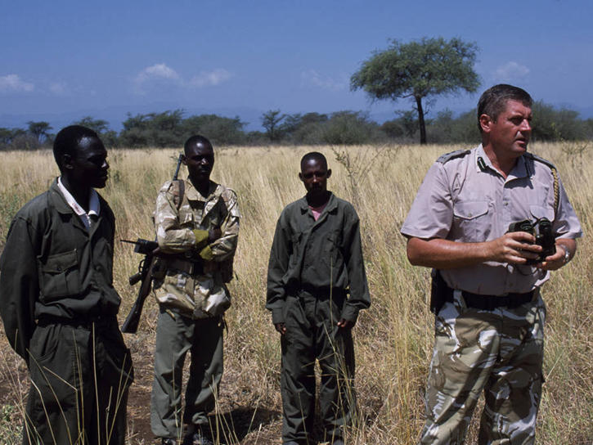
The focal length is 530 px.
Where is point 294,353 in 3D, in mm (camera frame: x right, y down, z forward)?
(-10, 775, 3131)

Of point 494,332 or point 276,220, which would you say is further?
point 276,220

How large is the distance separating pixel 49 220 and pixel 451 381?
6.13ft

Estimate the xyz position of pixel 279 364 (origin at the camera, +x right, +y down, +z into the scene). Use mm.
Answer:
(-131, 1085, 4054)

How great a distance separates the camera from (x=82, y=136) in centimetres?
237

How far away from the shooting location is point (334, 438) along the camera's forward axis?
3182mm

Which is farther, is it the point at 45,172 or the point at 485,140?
the point at 45,172

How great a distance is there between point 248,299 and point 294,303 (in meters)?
1.80

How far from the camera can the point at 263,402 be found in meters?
3.91

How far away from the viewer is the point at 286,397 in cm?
317

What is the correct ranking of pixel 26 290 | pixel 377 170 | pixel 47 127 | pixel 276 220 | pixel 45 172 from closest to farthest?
1. pixel 26 290
2. pixel 276 220
3. pixel 377 170
4. pixel 45 172
5. pixel 47 127

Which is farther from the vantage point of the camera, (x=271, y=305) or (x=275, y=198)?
(x=275, y=198)

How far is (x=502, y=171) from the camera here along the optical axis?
2352 millimetres

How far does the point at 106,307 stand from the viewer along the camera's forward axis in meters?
2.37

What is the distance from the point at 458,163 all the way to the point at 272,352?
7.62ft

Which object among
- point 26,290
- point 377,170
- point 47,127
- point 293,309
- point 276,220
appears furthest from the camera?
point 47,127

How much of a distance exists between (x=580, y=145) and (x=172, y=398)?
10409 mm

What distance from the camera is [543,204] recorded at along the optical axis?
2.34 meters

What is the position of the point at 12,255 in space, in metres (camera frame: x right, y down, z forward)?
(-1.17, 0.14, 2.19)

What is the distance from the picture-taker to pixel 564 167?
920cm

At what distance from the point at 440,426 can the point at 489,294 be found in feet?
2.05

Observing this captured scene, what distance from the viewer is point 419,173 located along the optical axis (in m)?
8.74

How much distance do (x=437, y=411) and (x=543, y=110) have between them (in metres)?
27.2
